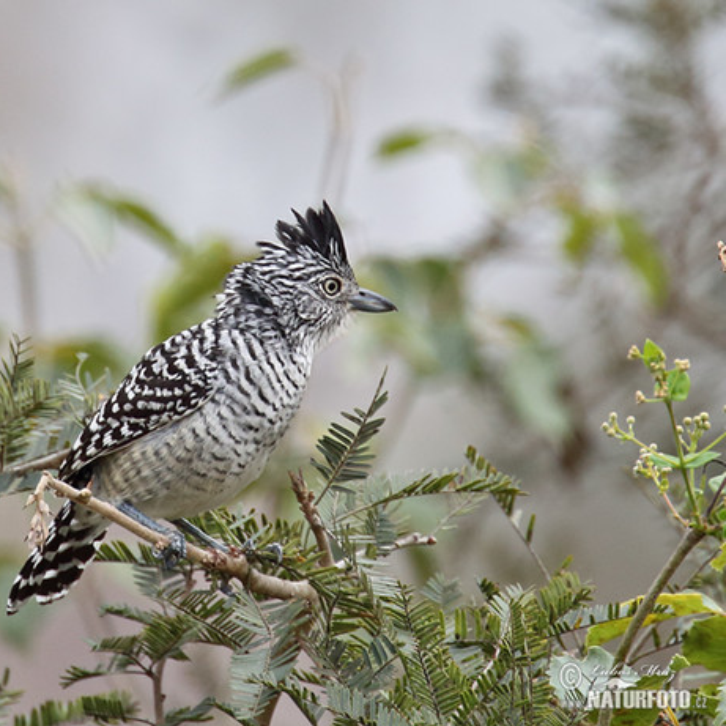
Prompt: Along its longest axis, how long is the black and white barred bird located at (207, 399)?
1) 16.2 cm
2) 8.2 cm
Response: 1

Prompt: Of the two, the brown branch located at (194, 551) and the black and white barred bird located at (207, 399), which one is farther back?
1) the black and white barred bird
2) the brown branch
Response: 1

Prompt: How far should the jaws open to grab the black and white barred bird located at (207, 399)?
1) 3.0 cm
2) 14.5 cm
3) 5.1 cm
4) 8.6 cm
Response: 3

